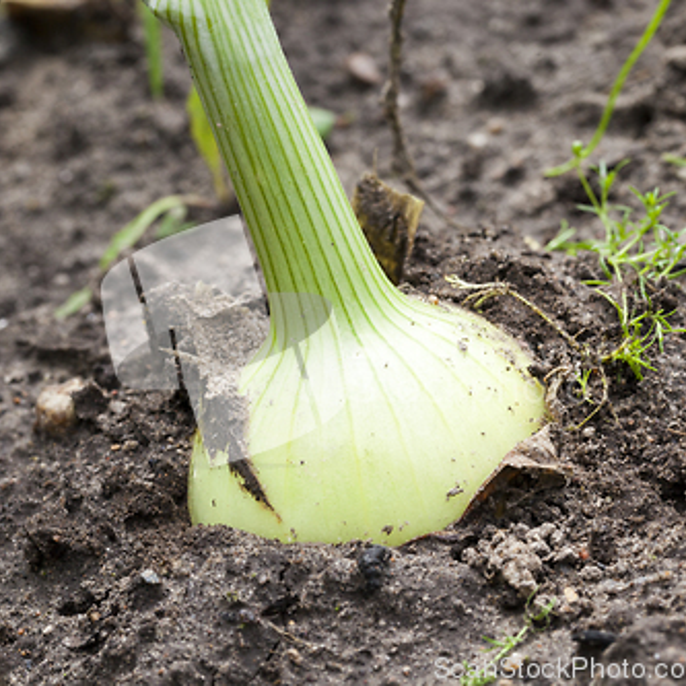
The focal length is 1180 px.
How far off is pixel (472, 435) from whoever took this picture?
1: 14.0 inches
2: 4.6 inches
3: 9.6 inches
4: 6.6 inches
3
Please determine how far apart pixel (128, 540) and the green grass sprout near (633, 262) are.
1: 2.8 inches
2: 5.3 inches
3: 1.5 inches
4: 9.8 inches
2
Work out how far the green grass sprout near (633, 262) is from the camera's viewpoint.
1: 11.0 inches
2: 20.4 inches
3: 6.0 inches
1
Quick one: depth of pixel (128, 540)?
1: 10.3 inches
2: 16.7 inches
1
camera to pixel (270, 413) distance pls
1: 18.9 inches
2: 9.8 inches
2
